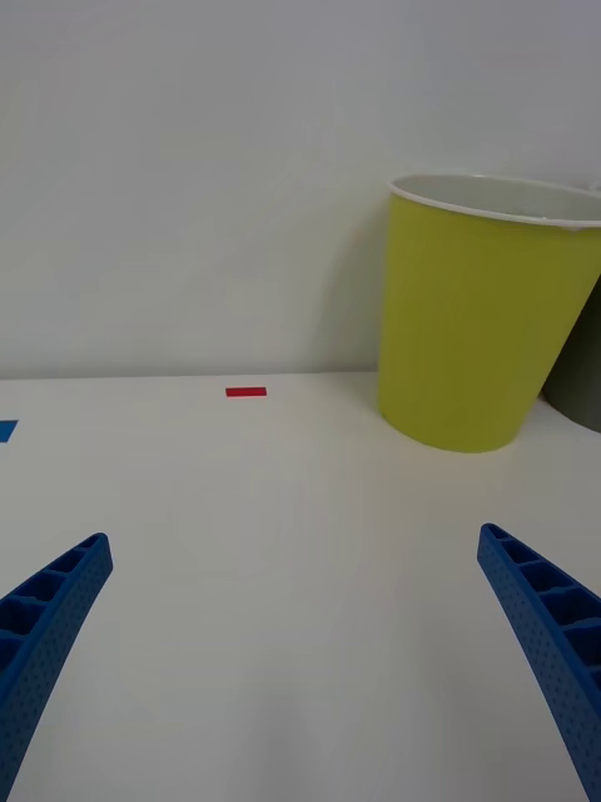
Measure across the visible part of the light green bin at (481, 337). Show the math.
True span ≈ 28.6 cm
Edge pixels: (481, 451), (498, 178)
Apparent span = sqrt((498 - 481)^2 + (451 - 178)^2) = 274 px
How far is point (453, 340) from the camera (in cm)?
42.7
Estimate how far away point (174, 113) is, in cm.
45.4
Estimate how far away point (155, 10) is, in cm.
41.4
